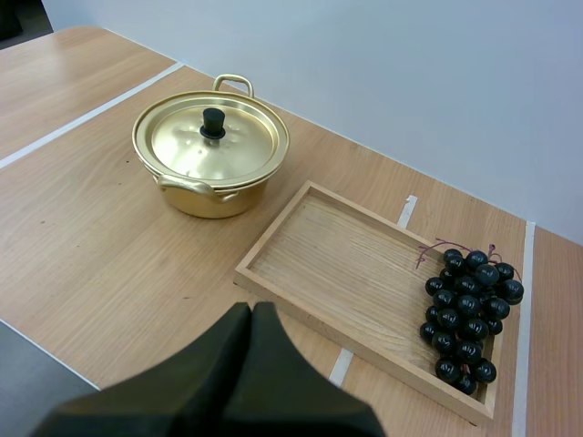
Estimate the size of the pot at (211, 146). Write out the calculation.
True span ≈ 16.5 cm
Edges: (181, 94), (252, 205)
Span in the image = √((252 − 181)² + (205 − 94)²) = 132 px
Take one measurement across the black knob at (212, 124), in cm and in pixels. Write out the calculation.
True span ≈ 3.2 cm
Edges: (212, 107), (212, 138)
Span in the image = 138 − 107 = 31 px
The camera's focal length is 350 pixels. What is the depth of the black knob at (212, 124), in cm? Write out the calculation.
Distance = focal length × true span ÷ span in the image = 350 × 3.2 ÷ 31 = 36.1 cm
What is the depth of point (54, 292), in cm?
32.6
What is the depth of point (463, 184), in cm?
51.2
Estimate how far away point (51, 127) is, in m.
0.46
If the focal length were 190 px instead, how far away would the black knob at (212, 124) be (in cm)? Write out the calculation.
Distance = focal length × true span ÷ span in the image = 190 × 3.2 ÷ 31 = 19.6 cm
